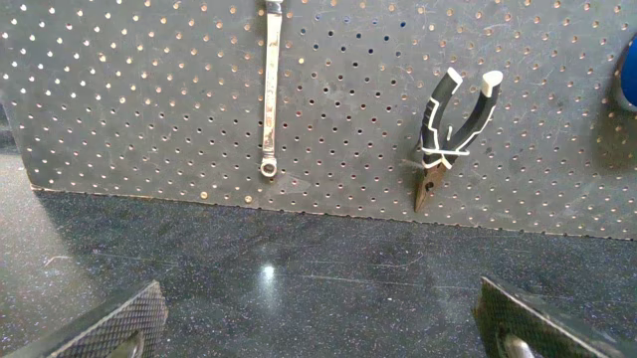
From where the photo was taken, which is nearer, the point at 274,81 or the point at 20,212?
the point at 274,81

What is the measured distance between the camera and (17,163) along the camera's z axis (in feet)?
1.437

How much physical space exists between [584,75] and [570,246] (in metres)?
0.190

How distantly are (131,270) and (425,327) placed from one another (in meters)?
0.261

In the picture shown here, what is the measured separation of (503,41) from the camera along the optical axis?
0.293 m

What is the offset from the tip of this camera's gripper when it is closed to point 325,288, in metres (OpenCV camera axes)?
(0.013, 0.062, 0.193)

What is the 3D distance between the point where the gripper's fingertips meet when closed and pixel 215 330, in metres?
0.186

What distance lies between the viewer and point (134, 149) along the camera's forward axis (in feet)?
1.181

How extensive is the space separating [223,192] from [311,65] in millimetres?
176

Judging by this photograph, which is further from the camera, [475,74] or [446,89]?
[475,74]

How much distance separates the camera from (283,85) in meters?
0.321

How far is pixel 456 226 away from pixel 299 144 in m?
0.211

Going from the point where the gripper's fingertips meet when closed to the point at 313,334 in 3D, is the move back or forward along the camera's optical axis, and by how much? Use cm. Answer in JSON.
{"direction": "forward", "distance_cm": 15.4}

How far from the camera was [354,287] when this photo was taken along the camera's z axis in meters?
0.293

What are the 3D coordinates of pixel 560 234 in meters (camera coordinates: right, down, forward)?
(0.293, 0.064, 0.376)

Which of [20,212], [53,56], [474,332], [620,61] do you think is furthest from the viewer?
[20,212]

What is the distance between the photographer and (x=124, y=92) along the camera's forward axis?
33.2 centimetres

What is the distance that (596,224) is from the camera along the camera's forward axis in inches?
14.46

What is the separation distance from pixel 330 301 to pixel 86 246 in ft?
0.800

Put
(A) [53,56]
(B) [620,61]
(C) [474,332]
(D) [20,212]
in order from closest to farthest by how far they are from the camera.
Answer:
(C) [474,332]
(B) [620,61]
(A) [53,56]
(D) [20,212]

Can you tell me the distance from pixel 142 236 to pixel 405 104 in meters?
0.300

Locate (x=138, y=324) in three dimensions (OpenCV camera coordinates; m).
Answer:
(-0.047, 0.040, 0.088)

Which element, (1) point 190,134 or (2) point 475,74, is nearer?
(2) point 475,74

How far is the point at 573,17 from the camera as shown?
0.922 ft

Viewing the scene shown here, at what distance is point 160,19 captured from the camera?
11.79 inches

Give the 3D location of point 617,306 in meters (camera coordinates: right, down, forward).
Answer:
(0.280, 0.116, 0.294)

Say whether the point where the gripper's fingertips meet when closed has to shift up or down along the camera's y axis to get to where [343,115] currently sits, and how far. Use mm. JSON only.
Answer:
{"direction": "up", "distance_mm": 102}
